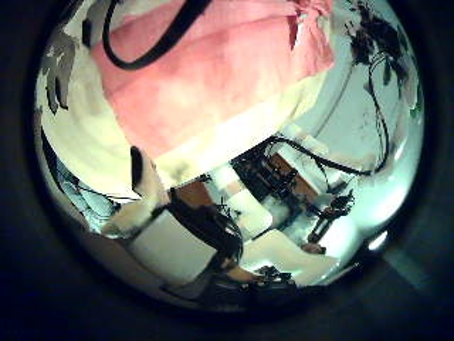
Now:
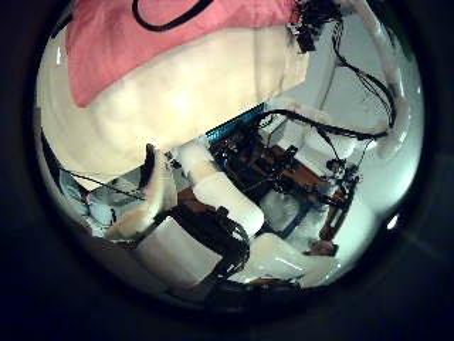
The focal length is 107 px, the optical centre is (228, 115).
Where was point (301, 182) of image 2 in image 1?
[295, 192]
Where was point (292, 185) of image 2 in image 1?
[288, 193]
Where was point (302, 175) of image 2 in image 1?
[296, 184]
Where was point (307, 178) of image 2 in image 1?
[299, 187]
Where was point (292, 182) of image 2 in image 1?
[288, 191]
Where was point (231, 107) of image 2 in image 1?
[256, 139]
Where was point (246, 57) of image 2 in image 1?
[276, 106]
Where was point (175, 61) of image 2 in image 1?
[230, 119]
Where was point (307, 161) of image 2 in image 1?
[302, 172]
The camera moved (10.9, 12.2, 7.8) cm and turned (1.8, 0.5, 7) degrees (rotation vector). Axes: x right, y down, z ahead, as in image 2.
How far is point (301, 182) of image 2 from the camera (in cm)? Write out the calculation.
Same point in image 1: (295, 192)
Lens distortion: too large to triangulate
Estimated depth ≈ 112.5 cm
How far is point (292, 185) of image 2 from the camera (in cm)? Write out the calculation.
Same point in image 1: (288, 193)
Lens distortion: too large to triangulate
Estimated depth ≈ 57.1 cm
